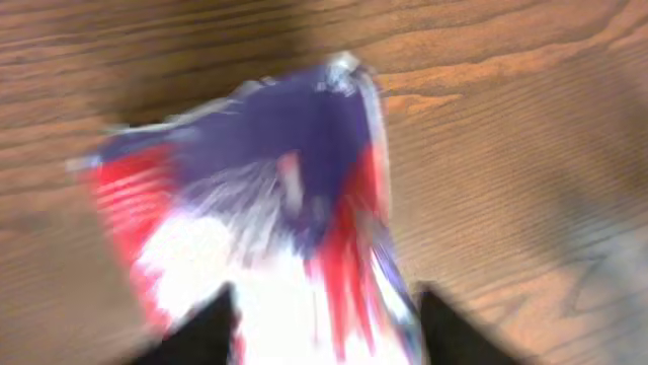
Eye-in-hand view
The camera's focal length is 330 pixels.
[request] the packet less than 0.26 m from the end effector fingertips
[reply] Yes.
